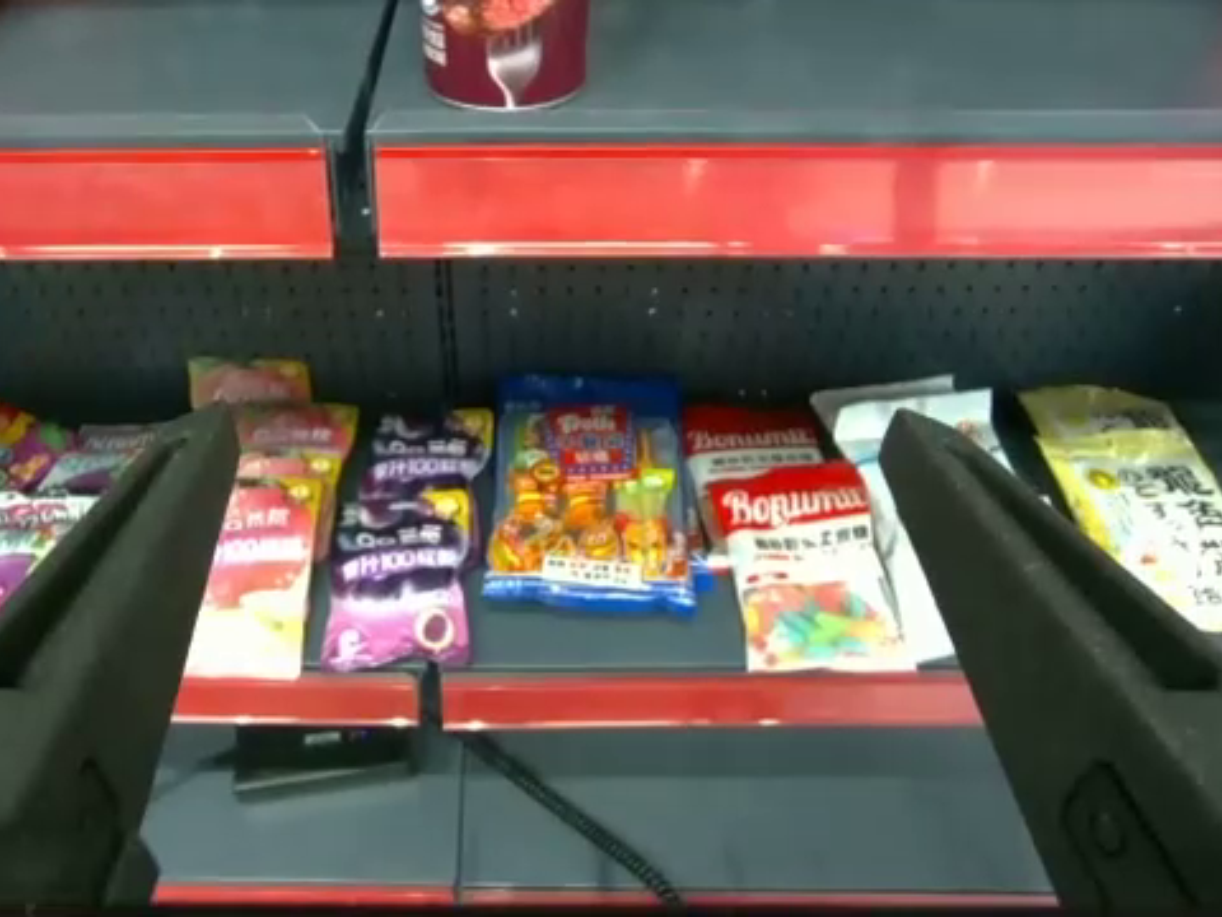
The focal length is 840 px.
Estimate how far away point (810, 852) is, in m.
0.90
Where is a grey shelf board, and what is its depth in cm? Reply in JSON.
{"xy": [892, 72], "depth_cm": 33.7}
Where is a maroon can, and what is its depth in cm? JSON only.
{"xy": [507, 47], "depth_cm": 30.1}
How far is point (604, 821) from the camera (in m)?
0.92
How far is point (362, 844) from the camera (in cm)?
90.1
